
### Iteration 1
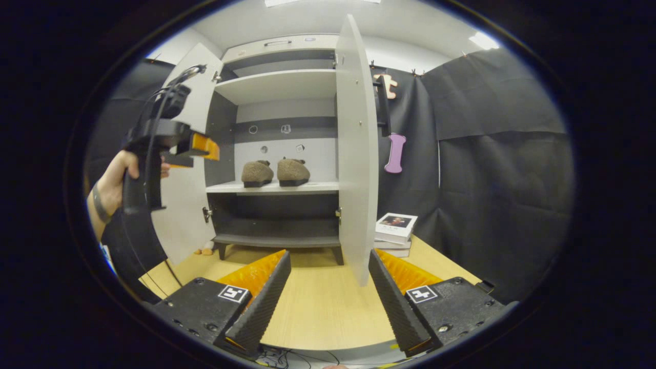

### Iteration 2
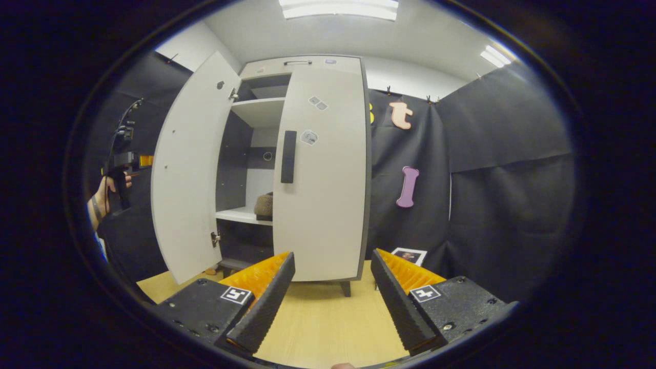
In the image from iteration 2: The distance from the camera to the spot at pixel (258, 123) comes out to 676 millimetres.
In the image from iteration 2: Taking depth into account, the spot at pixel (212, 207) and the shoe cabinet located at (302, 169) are 343 millimetres apart.
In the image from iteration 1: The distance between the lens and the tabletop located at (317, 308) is 314 millimetres.
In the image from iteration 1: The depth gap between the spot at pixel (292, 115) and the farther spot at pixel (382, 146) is 354 millimetres.
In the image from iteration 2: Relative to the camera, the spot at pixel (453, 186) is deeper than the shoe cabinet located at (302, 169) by 512 millimetres.
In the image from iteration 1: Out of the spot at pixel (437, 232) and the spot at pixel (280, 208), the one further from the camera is the spot at pixel (437, 232).
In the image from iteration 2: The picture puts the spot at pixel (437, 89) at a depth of 1099 millimetres.
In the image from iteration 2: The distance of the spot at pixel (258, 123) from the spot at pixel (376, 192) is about 852 millimetres.
